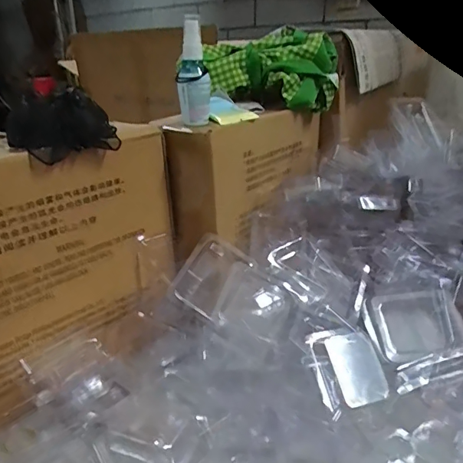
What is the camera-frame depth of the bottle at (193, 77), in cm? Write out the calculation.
Edge pixels: (185, 15), (203, 125)
Real size across the view ≈ 13.2 cm
Apparent size = √((203 - 185)² + (125 - 15)²) = 111 px
Focal length ≈ 460 px
Distance = focal length · real size / apparent size = 460 · 13.2 / 111 = 54.7 cm
